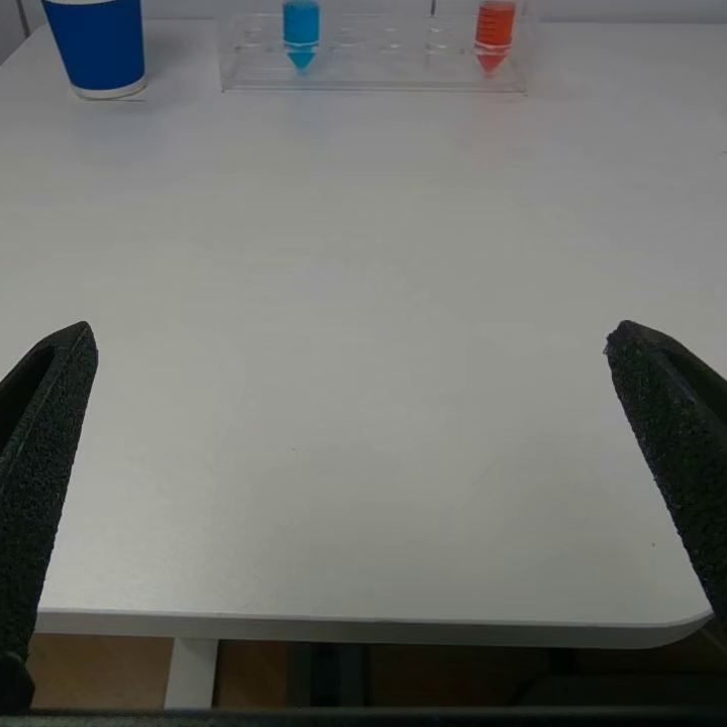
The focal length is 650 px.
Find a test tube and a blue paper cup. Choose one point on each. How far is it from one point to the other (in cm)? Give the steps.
Test tube: pixel (303, 43), depth ≈ 51.3 cm
Blue paper cup: pixel (105, 64), depth ≈ 49.0 cm
Offset in the image plane ≈ 15.2 cm
Depth offset = 51.3 - 49.0 = 2.3 cm
Distance = sqrt(offset in the image plane^2 + depth offset^2) = sqrt(15.2^2 + 2.3^2) = 15.4 cm
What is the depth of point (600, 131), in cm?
46.8
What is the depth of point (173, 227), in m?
0.379
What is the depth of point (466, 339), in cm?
30.8
